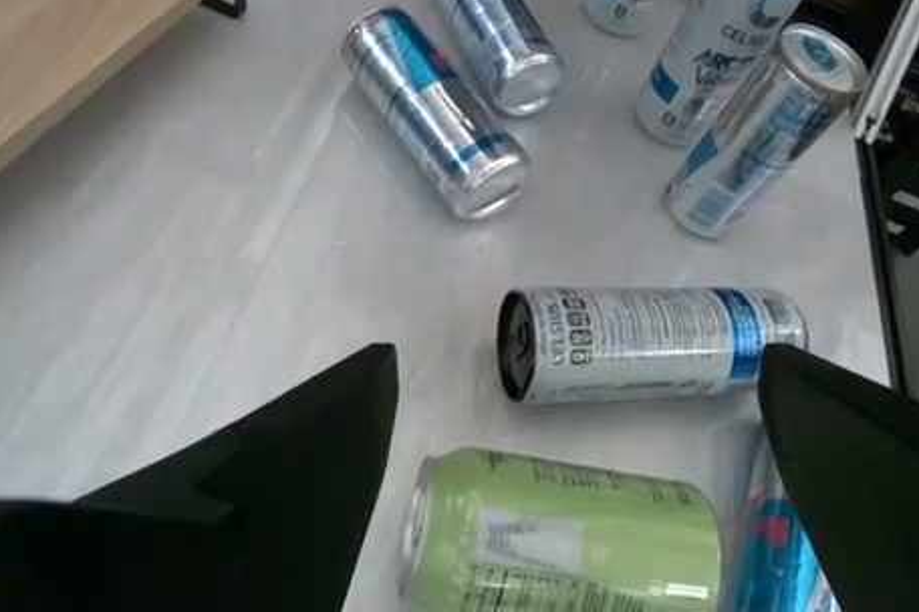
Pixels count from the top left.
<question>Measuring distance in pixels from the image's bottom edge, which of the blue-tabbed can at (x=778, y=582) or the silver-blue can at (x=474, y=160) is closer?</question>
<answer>the blue-tabbed can</answer>
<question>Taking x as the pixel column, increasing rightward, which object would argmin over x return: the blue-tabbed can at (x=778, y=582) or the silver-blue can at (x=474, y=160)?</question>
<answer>the silver-blue can</answer>
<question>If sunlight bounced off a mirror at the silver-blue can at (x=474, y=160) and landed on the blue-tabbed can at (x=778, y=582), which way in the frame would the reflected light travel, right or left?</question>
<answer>right</answer>
